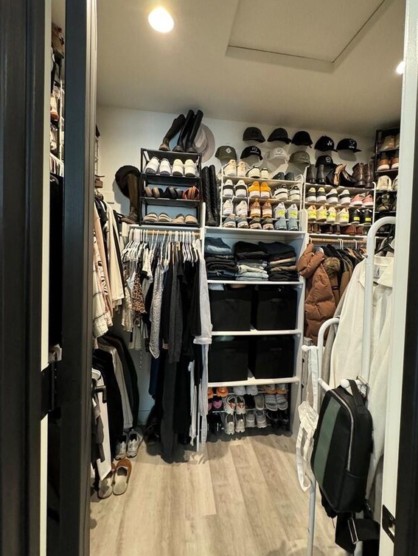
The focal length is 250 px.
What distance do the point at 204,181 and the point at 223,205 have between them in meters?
0.24

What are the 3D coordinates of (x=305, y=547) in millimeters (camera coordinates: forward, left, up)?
(1285, -483, -1325)

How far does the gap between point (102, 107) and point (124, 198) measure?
710 mm

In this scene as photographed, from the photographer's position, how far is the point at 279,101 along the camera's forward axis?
67.8 inches

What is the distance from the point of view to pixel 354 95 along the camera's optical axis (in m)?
1.60

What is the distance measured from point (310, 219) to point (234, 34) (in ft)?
4.20

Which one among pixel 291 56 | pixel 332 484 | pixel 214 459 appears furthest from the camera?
pixel 214 459

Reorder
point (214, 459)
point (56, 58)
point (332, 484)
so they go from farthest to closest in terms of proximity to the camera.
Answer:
1. point (214, 459)
2. point (56, 58)
3. point (332, 484)

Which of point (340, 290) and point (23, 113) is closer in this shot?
point (23, 113)

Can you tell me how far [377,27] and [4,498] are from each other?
208 cm

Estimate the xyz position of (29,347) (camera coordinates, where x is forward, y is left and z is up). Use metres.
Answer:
(0.47, 0.32, -0.12)

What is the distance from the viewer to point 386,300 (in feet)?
2.99

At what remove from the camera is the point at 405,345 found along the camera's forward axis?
474 mm

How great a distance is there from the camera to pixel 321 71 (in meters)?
1.41

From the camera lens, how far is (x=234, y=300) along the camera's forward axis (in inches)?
74.5

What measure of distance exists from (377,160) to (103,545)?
10.1 ft

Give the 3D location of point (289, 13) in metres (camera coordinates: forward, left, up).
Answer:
(1.10, -0.39, 1.28)

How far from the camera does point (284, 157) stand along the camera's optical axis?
1969 mm

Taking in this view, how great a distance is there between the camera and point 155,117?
1954mm

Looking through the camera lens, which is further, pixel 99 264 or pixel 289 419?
pixel 289 419

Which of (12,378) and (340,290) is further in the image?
(340,290)

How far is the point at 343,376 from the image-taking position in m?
1.12

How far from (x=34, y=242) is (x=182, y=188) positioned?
1.67 meters
